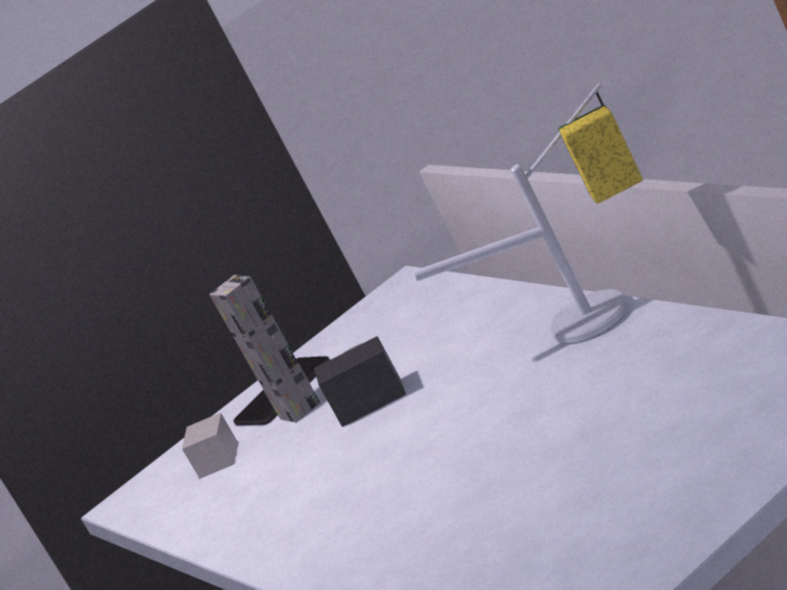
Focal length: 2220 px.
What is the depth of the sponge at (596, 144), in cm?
276.8
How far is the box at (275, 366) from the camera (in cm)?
300.3
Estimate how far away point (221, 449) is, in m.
2.923
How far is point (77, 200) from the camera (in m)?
3.179
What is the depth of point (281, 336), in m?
2.934
